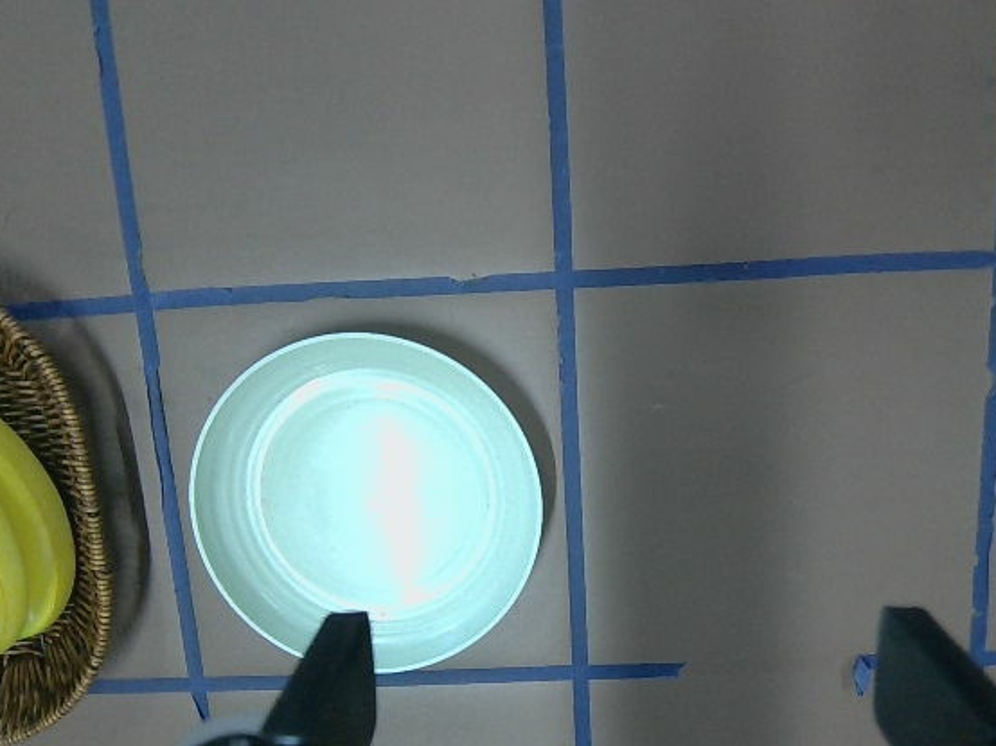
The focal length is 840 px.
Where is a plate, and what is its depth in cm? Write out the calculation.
Location: (365, 480)
Opposite edges: (192, 466), (540, 534)
Size in the image = √((540 − 192)² + (534 − 466)²) = 355 px
Actual size ≈ 19.7 cm
Depth = focal length × actual size ÷ size in the image = 840 × 19.7 ÷ 355 = 46.6 cm
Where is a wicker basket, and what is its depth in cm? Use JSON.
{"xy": [27, 687], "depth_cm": 50.2}
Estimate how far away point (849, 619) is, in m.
0.501
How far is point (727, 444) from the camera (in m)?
0.479
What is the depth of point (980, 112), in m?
0.438
